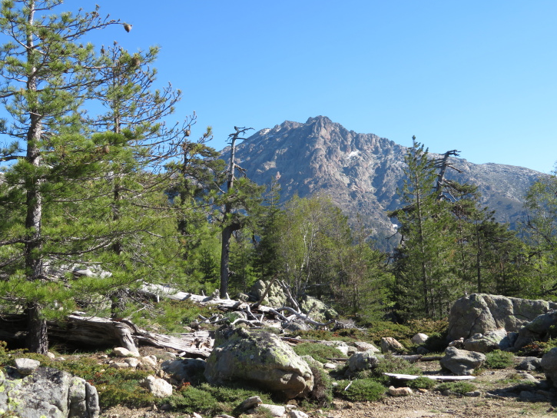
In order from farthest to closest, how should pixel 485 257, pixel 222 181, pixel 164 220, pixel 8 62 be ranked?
pixel 485 257 > pixel 222 181 > pixel 164 220 > pixel 8 62

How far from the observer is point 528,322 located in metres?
12.0

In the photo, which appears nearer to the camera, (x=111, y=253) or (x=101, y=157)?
(x=101, y=157)

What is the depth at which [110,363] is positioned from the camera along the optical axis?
8050mm

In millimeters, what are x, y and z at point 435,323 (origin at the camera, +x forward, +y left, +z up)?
(17404, -7124, -5199)

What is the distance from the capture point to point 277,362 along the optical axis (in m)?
6.99

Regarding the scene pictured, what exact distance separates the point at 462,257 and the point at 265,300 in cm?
1385

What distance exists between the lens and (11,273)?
7402mm

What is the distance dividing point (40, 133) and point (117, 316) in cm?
451

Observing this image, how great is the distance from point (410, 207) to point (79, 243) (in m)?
21.0

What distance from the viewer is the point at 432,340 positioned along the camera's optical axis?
44.8 ft

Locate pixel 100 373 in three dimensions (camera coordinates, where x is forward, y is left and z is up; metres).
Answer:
(6.52, 3.06, -2.81)

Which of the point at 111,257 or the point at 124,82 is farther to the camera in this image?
the point at 124,82

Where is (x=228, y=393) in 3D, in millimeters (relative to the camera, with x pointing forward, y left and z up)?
(6644, 870, -3198)

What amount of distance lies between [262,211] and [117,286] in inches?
728

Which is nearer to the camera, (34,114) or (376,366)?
(34,114)

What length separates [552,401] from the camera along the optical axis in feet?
22.9

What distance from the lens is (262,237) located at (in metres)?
30.8

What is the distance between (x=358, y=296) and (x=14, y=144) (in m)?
22.9

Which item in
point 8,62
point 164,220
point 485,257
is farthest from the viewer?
point 485,257

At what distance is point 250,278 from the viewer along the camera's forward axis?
3718 cm

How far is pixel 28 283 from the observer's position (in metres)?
6.15

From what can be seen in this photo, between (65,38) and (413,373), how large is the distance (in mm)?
10765
